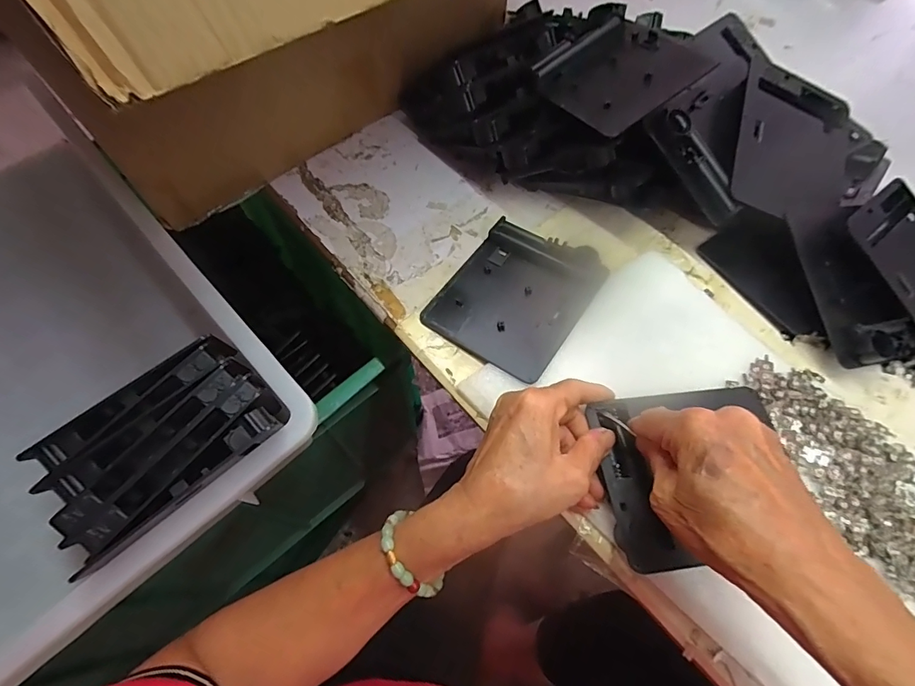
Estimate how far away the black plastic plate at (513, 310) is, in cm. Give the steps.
Opposite edges: (584, 247), (503, 371)
Physical span ≈ 12.3 cm
Apparent span = sqrt((584 - 503)^2 + (371 - 247)^2) = 148 px
Focal length ≈ 450 px
Depth = focal length * physical span / apparent span = 450 * 12.3 / 148 = 37.4 cm
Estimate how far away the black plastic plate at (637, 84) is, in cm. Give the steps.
Opposite edges: (538, 85), (716, 62)
Physical span ≈ 15.1 cm
Apparent span = sqrt((716 - 538)^2 + (85 - 62)^2) = 179 px
Depth = focal length * physical span / apparent span = 450 * 15.1 / 179 = 38.0 cm
